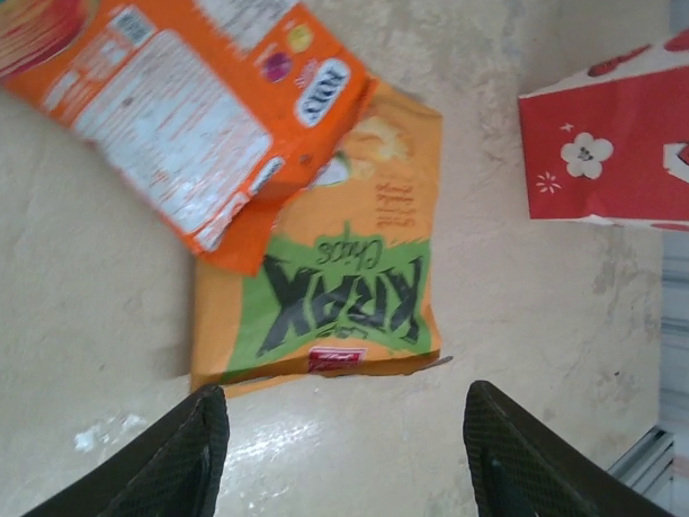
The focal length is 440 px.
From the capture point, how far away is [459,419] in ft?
1.177

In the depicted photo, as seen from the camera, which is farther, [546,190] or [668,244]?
[668,244]

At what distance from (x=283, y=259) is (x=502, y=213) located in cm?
23.4

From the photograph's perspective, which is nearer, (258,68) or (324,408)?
(258,68)

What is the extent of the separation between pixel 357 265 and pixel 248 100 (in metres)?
0.097

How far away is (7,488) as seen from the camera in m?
0.177

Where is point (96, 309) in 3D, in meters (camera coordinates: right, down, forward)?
(-0.110, 0.022, 0.192)

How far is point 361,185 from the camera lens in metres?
0.232

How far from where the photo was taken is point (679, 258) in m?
0.665

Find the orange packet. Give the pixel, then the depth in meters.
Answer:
(198, 107), 0.177 meters

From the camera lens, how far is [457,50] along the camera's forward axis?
0.328m

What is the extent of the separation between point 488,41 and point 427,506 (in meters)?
0.370

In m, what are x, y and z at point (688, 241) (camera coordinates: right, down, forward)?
(0.514, -0.025, 0.654)

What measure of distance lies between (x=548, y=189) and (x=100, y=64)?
34.8 cm

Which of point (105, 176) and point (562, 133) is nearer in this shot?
point (105, 176)

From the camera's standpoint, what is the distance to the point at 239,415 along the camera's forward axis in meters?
0.238

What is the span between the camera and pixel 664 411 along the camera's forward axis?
0.707 meters

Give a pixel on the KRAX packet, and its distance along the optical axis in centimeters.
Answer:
[322, 288], 22.4 centimeters

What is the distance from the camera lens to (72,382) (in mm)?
188
